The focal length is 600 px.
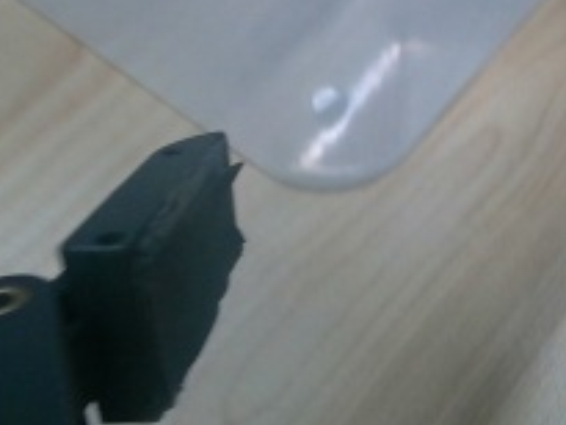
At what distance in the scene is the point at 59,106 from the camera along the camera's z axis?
0.646 ft

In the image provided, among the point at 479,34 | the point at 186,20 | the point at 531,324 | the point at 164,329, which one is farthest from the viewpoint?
the point at 186,20

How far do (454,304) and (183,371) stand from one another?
8.1cm

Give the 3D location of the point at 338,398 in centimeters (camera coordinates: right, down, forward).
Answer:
(1.3, 4.3, 14.1)

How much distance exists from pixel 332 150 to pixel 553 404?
8.8 cm

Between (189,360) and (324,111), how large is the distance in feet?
0.349

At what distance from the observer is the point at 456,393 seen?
0.136 meters

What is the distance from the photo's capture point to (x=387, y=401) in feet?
0.455

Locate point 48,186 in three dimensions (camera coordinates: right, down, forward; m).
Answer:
(-0.065, -0.008, 0.184)

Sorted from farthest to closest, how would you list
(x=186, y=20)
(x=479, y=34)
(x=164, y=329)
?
(x=186, y=20)
(x=479, y=34)
(x=164, y=329)

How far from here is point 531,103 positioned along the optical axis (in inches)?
6.52

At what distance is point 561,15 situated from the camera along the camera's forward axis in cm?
17.7

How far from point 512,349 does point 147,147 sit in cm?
11.6

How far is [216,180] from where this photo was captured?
0.317 ft

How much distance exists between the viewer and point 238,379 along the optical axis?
0.487 ft

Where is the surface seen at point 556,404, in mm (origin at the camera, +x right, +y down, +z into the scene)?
(62, 44, 130)

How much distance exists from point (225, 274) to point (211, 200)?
14 mm

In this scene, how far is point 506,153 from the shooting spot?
0.160 m

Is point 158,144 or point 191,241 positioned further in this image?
point 158,144

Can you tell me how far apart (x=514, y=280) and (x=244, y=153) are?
83 millimetres

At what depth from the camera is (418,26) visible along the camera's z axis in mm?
186

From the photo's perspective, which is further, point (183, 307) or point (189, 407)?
point (189, 407)

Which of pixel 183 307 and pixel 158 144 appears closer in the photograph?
pixel 183 307
